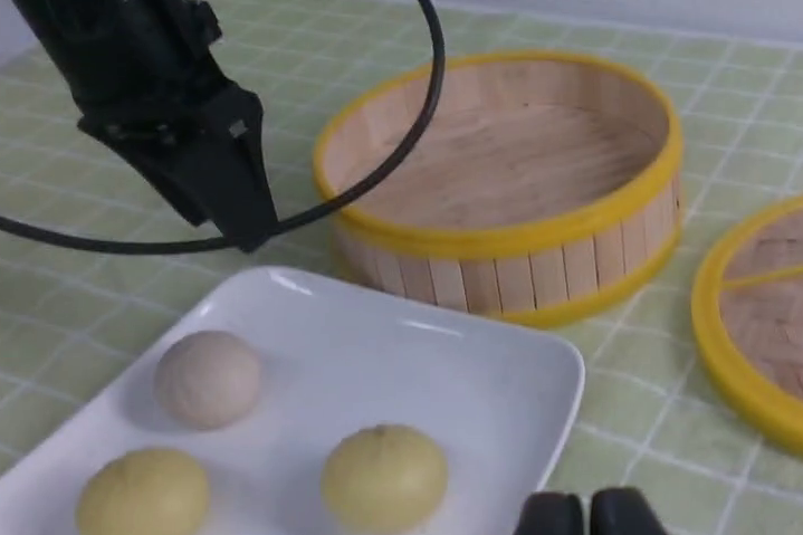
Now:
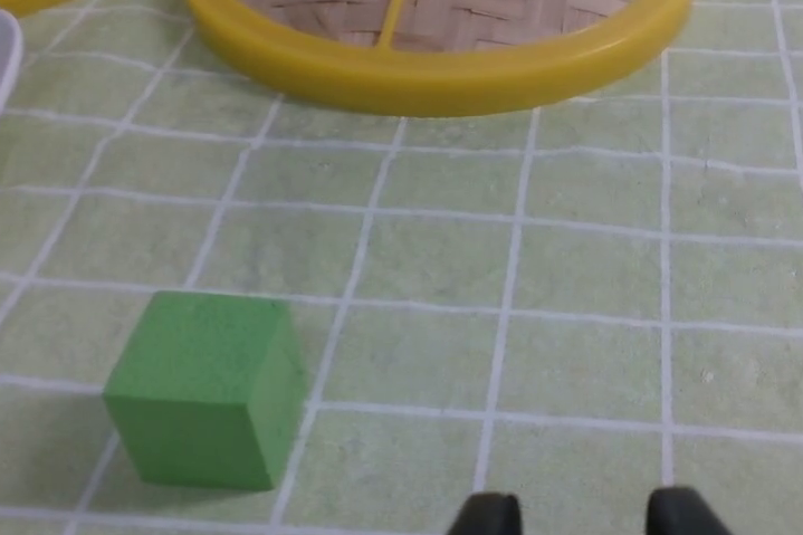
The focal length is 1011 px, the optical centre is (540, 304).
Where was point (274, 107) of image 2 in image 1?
[755, 449]
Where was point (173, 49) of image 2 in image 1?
[680, 376]
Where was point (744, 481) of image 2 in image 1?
out of view
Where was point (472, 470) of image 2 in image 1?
out of view
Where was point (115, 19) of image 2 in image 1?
[638, 340]
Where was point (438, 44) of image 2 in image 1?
out of view
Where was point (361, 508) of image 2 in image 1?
out of view
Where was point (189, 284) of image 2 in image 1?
out of view
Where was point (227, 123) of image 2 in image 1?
[718, 460]
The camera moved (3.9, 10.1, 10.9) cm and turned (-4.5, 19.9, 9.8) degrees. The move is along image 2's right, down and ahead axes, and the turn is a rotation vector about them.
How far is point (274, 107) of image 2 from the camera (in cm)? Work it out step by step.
Match in image 1: (755, 449)
Lens distortion: small
Corrected for the turn = (755, 449) rotated by (4.5, -19.9, -9.8) degrees = (415, 359)
Disparity in y = 359 - 107 = 252 px
Pixels from centre = 359 - 304 = 55 px
Depth = (focal length · move down - pixels from centre · move ahead) / disparity = (1011 · 10.1 - 55 · 10.9) / 252 = (10211.1 - 599.5) / 252 = 9611.6 / 252 = 38.1 cm
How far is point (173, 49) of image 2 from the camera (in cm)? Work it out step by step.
Match in image 1: (680, 376)
Lens distortion: small
Corrected for the turn = (680, 376) rotated by (4.5, -19.9, -9.8) degrees = (330, 302)
Disparity in y = 302 - 49 = 253 px
Pixels from centre = 302 - 304 = -2 px
Depth = (focal length · move down - pixels from centre · move ahead) / disparity = (1011 · 10.1 - (-2) · 10.9) / 253 = (10211.1 - (-21.8)) / 253 = 10232.9 / 253 = 40.4 cm
